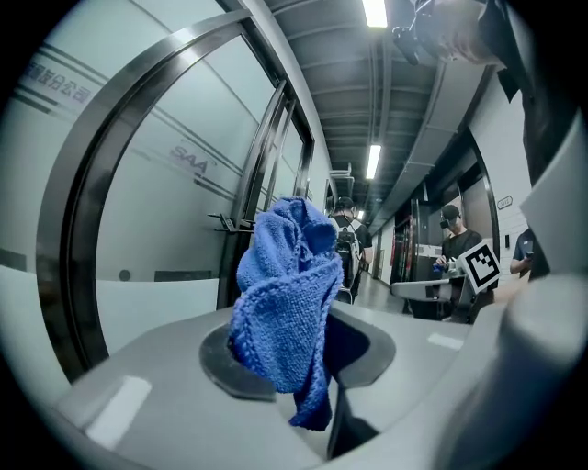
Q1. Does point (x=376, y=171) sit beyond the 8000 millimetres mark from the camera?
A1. No

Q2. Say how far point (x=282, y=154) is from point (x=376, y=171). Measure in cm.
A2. I'd say 331.4 centimetres.

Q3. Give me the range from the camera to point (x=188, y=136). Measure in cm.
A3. Somewhere near 45.5 centimetres.

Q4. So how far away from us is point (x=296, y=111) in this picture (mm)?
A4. Roughly 1289 millimetres.

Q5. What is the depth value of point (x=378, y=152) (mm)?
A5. 2386 millimetres.

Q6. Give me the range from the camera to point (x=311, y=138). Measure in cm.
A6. That's 173.9 centimetres.

